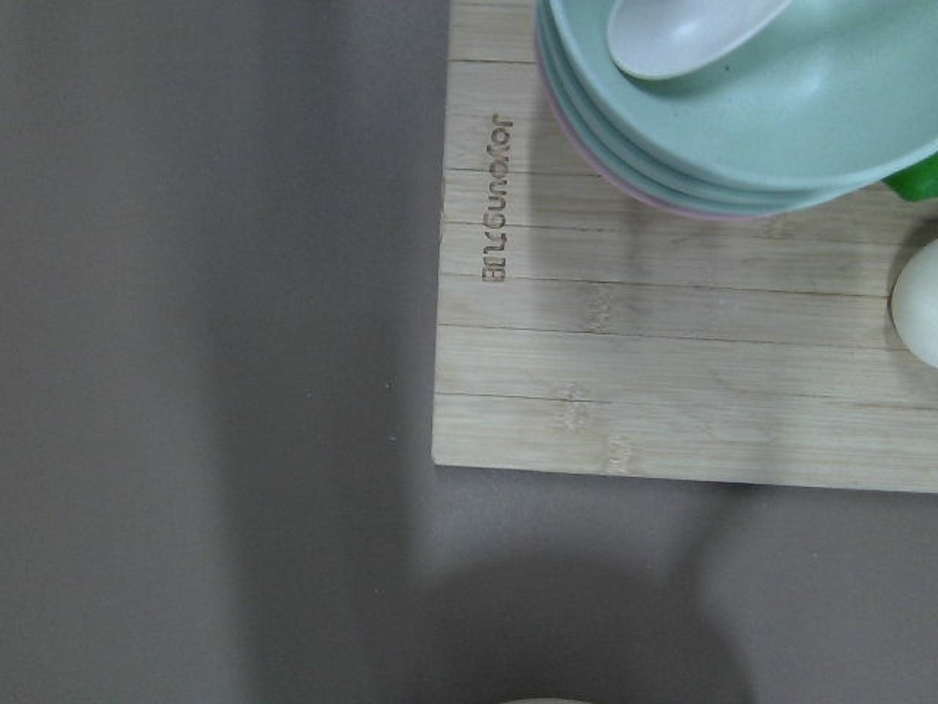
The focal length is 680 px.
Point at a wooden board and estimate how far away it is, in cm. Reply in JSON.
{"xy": [647, 343], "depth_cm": 29.6}
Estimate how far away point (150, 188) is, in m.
0.31
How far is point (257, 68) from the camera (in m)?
0.30
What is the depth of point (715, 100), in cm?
22.7
